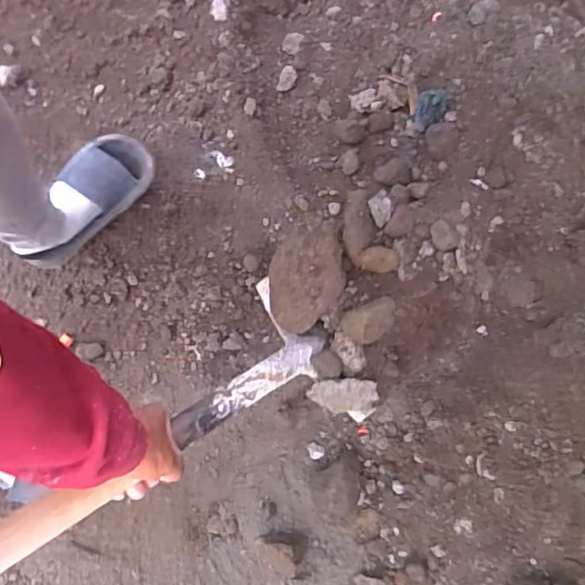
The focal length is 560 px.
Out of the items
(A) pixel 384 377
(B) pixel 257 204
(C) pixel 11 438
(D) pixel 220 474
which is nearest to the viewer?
(C) pixel 11 438

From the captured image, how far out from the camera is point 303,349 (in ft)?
2.309

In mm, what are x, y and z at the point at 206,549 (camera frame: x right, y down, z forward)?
(-135, 404, 900)

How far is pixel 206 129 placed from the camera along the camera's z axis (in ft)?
3.551

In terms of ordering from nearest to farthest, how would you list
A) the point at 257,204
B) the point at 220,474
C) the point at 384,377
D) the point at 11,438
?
the point at 11,438 → the point at 384,377 → the point at 220,474 → the point at 257,204

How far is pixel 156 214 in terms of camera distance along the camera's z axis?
1.031 meters

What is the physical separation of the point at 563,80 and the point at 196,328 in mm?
762

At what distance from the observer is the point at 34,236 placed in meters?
0.857

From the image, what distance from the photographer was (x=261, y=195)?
41.54 inches

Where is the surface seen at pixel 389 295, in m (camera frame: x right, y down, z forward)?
(0.118, 0.004, 0.682)

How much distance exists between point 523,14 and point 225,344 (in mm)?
803

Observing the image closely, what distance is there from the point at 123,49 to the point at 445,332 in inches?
35.81

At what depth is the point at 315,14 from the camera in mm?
1141

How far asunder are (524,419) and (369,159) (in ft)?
1.760

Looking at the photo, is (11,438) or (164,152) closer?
(11,438)

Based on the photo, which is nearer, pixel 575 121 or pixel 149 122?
pixel 575 121

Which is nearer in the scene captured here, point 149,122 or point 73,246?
point 73,246

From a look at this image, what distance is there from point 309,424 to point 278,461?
0.078m

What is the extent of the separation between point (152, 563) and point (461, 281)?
646 mm

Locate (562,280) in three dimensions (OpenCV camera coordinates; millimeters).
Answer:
(450, -19, 927)

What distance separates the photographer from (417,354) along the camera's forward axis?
686 mm

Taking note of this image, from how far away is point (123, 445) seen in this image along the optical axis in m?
0.464

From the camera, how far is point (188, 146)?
1076mm
